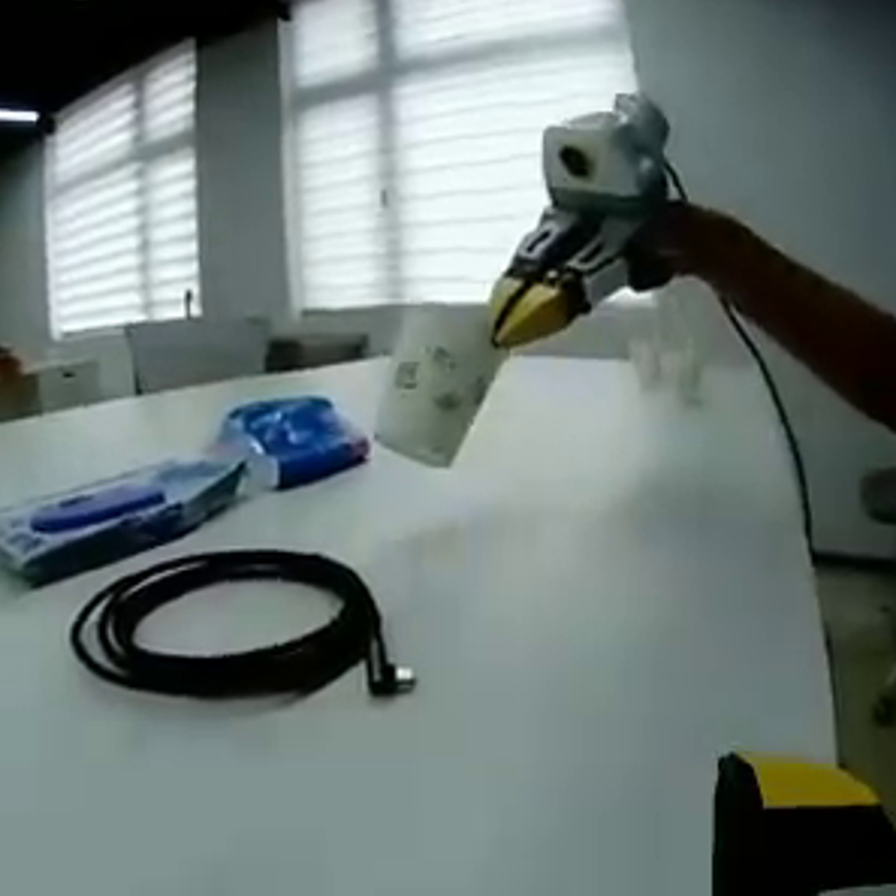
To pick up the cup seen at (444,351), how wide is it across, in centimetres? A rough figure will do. 6
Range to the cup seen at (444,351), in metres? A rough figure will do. 0.36
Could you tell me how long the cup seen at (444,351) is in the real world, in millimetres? 94
